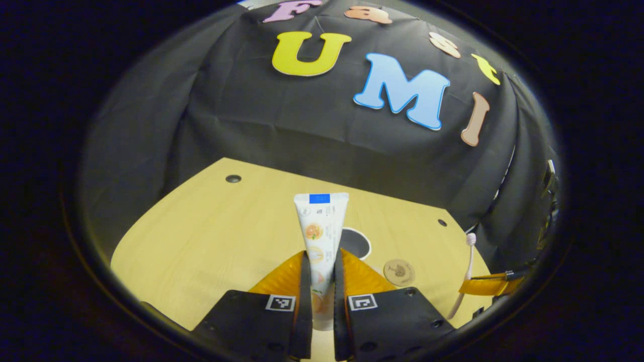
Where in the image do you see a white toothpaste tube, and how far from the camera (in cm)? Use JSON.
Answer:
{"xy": [321, 226], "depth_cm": 9.9}

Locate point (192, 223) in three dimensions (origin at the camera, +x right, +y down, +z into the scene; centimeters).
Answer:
(-30.1, 10.4, 27.7)

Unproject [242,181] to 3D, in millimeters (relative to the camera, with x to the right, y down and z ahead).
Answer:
(-269, -12, 500)

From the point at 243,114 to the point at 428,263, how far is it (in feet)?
2.953

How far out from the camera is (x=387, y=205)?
2.033 feet

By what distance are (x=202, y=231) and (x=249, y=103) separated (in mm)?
551

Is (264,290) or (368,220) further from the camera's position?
(368,220)

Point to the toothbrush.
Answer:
(469, 272)

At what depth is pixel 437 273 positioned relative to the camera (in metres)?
0.311

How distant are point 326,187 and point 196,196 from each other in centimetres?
47.2

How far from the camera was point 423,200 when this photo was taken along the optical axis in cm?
70.4

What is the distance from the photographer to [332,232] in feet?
0.332

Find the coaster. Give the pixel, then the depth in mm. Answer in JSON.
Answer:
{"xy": [399, 272], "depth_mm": 313}

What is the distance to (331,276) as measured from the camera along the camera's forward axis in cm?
11.0

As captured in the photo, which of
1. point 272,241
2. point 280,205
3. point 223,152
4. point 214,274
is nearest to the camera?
point 214,274

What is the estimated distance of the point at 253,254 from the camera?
10.79 inches

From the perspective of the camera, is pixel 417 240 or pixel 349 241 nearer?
pixel 349 241

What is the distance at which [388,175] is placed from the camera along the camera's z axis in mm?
650

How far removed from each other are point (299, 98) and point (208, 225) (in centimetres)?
55.1

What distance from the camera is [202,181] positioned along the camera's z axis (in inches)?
17.06
